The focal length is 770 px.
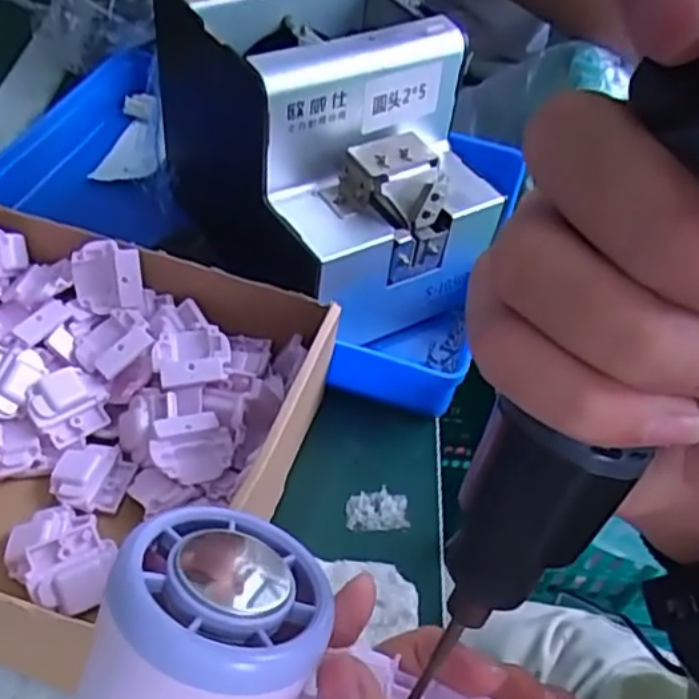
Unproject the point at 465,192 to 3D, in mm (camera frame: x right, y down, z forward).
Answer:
(64, -87, 431)

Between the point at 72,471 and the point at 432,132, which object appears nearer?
the point at 72,471

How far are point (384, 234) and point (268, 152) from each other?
0.073 meters

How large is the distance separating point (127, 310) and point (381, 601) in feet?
0.651

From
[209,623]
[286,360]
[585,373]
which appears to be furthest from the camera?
[286,360]

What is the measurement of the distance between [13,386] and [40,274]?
0.239ft

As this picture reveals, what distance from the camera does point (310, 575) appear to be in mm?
199

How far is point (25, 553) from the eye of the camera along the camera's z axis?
1.053ft

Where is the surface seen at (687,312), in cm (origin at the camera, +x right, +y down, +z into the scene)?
(5.7, -0.6, 13.1)

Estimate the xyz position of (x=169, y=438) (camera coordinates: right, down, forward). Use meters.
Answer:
(-0.085, 0.042, 0.361)

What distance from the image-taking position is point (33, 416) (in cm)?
36.6

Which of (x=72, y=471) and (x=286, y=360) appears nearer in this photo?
(x=72, y=471)

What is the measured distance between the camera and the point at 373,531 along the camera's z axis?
0.376 meters

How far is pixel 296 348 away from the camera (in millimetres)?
398

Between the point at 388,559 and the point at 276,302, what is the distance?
0.140 metres

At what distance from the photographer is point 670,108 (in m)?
0.123

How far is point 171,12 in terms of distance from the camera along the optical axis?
1.422 feet

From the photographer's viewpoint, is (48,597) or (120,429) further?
(120,429)

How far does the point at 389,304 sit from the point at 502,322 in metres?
0.297

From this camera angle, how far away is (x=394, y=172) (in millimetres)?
404

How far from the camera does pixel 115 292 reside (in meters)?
0.404

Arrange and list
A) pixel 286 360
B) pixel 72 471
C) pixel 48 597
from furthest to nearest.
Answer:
1. pixel 286 360
2. pixel 72 471
3. pixel 48 597

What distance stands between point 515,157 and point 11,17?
498mm
